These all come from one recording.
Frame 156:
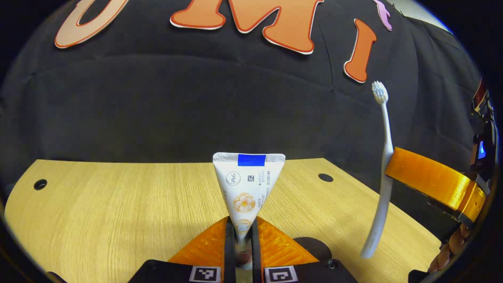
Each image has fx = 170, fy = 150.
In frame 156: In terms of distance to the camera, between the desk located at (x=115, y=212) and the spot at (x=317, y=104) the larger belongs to the spot at (x=317, y=104).
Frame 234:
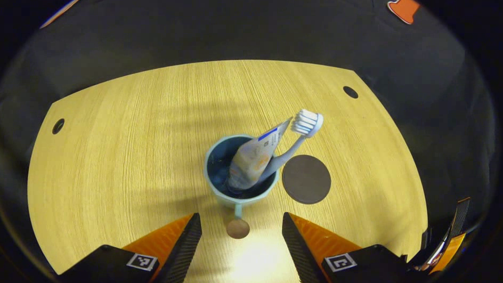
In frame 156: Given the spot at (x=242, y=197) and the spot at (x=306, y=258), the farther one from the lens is the spot at (x=242, y=197).
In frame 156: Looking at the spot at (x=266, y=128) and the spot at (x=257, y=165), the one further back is the spot at (x=266, y=128).
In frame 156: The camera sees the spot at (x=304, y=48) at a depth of 0.409 m.
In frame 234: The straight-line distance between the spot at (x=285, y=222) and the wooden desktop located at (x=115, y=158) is 0.314 m.
